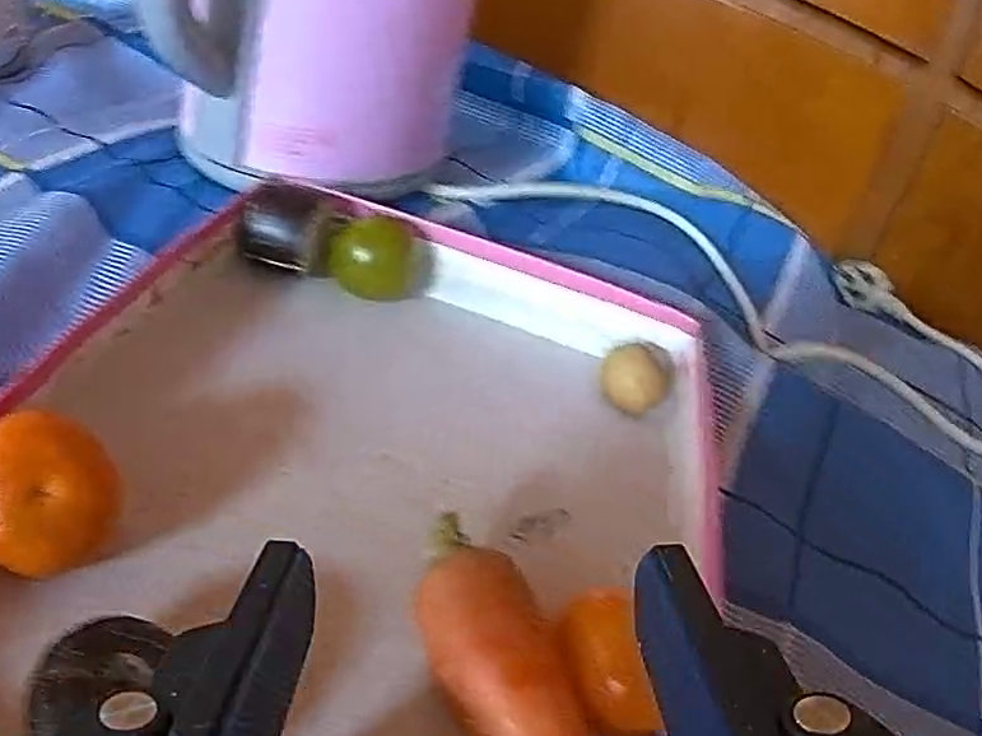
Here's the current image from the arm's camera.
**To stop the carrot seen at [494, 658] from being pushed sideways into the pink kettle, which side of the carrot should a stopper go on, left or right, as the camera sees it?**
left

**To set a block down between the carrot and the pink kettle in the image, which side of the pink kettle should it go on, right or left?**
right

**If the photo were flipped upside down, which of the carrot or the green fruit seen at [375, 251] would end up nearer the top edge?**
the carrot

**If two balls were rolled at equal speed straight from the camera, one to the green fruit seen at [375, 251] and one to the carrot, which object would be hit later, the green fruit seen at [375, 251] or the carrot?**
the green fruit

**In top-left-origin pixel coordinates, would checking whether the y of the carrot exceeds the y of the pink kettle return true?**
yes

